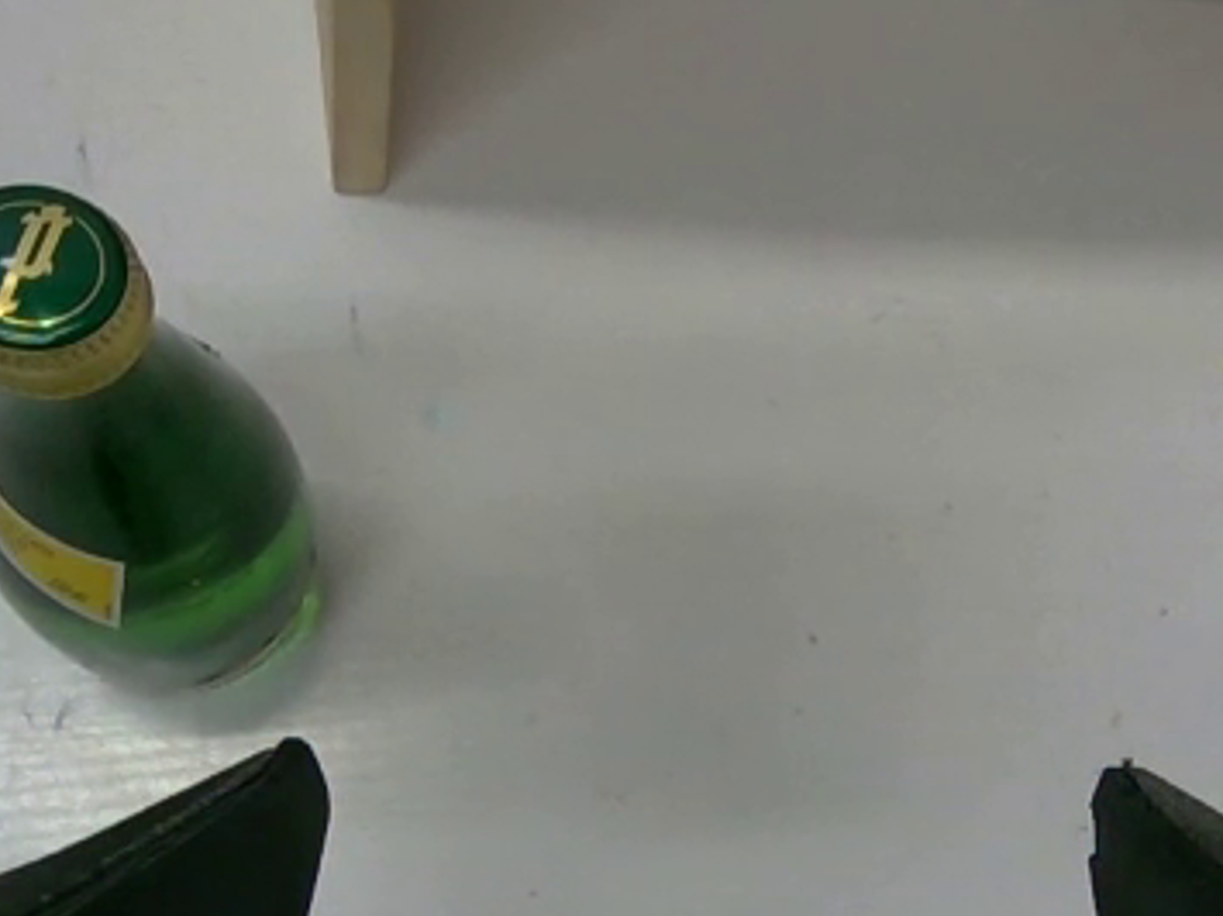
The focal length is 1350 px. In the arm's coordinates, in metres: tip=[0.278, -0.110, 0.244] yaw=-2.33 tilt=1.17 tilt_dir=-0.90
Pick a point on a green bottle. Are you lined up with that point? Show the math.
Green bottle: at (136, 507)
Going straight down, the gripper lands at: (476, 908)
Error right in the image ≈ -0.078 m
Error up in the image ≈ 0.061 m
Image right, in the arm's axes = (cos(yaw), sin(yaw)) = (cos(-2.33), sin(-2.33)) = (-0.688, -0.725)
Image up, in the arm's axes = (-sin(yaw), cos(yaw)) = (0.725, -0.688)
Move = error right × image right + error up × image up = -0.078 × (-0.688, -0.725) + 0.061 × (0.725, -0.688) = (0.098, 0.015) m
New position = tip + move = (0.278, -0.110) + (0.098, 0.015) = (0.376, -0.095) m
Distance to move = √(0.098² + 0.015²) = 0.099 m
Lined up (within 0.02 m)? 0.099 ≥ 0.02, so no
